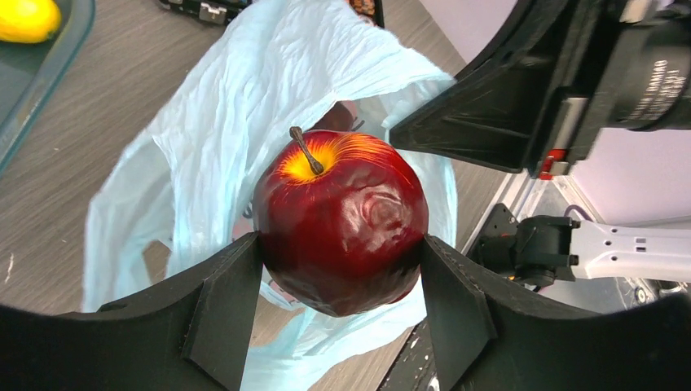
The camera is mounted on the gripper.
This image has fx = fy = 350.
**Question:** If the yellow fruit near [27, 22] slid sideways at a constant speed, which way, right or left, would get it out of the photo later?
**Answer:** right

**Question:** Looking at this photo, which side of the red apple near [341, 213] holds the yellow fruit near [27, 22], left or right?
**Answer:** left

